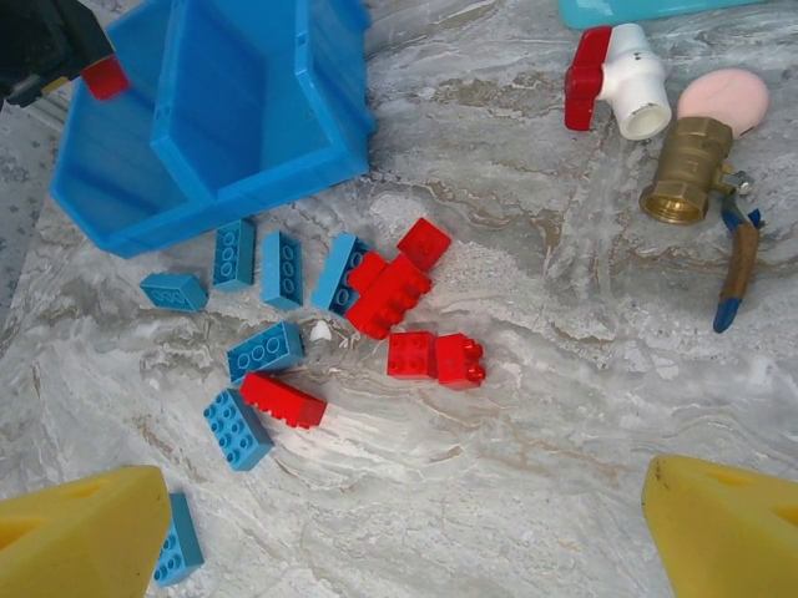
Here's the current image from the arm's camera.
Prompt: With sorted(objs, key=lambda o: -o.x), would the red handle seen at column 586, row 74 appear after or before a detection at the image's centre column?
Response: before

Prompt: Swinging the camera right or left would put the red handle farther from the centre of view. Which is it?
Response: left

Prompt: If arms enter from the left and right edges of the photo and the nearer arm always does the grasp, should the left arm take the brass fitting?
Response: no

Prompt: In the camera's view, would moving the gripper a little to the right bring it sideways nearer to the brass fitting?
Response: yes

